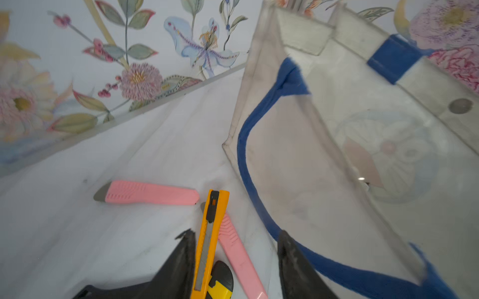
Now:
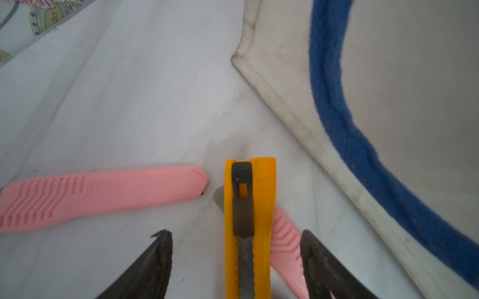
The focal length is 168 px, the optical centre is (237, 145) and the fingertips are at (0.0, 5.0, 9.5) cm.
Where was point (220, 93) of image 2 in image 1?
[213, 159]
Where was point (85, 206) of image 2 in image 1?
[144, 198]
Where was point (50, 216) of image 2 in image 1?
[129, 198]
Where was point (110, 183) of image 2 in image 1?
[157, 189]
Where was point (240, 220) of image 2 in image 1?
[209, 214]
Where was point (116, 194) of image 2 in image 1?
[158, 195]
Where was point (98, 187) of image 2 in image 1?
[150, 191]
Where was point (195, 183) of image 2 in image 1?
[193, 198]
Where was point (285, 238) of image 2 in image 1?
[227, 229]
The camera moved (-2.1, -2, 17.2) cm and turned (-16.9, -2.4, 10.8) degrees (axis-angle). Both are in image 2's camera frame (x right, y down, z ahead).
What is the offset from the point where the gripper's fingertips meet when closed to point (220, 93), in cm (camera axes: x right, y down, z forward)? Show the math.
Match in image 1: (213, 159)
Lens distortion: small, but non-square pixels can throw off triangulation
Depth ~ 15.8 cm
Right of the camera ~ -1.6 cm
Down from the camera ~ -4.6 cm
From the fingertips = (right, down, depth) - fingertips = (-1.6, -4.6, 15.8) - (0.0, 5.0, 9.5) = (-1.6, -9.6, 6.3) cm
Between the fingers? no
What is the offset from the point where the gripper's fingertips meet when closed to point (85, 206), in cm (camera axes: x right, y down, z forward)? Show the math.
Match in image 1: (144, 198)
Lens distortion: small
Without the rotation = (144, 198) rotated by (16.9, 2.4, -10.8) degrees = (164, 161)
Disparity in x = 164 - 85 = 79 px
Pixels from centre = 164 - 237 = -73 px
Depth = (focal length * move right - pixels from centre * move ahead) / disparity = (168 * (-2.1) - (-73) * 17.2) / 79 = (-352.8 - (-1255.6)) / 79 = 902.8 / 79 = 11.4 cm
Right of the camera ~ -10.3 cm
Down from the camera ~ 3.9 cm
From the fingertips = (right, down, depth) - fingertips = (-10.3, 3.9, 11.4) - (0.0, 5.0, 9.5) = (-10.3, -1.1, 1.9) cm
Between the fingers? no
